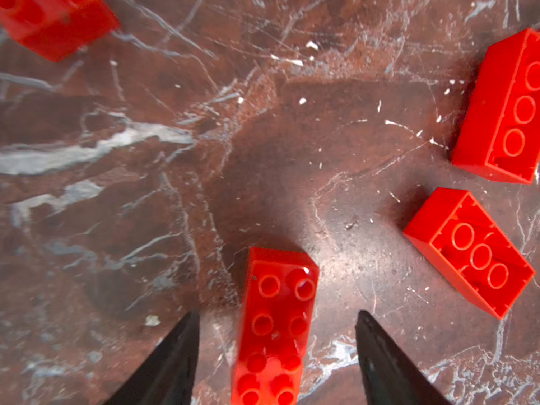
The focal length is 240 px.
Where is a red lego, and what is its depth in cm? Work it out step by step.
Location: (451, 230)
Edge pixels: (425, 202), (517, 297)
Size in pixels = √((517 − 425)² + (297 − 202)²) = 132 px
True size ≈ 6.8 cm
Depth = focal length × true size / size in pixels = 240 × 6.8 / 132 = 12.4 cm
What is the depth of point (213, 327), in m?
0.123
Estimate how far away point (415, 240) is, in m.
0.126
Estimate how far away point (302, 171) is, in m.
0.124
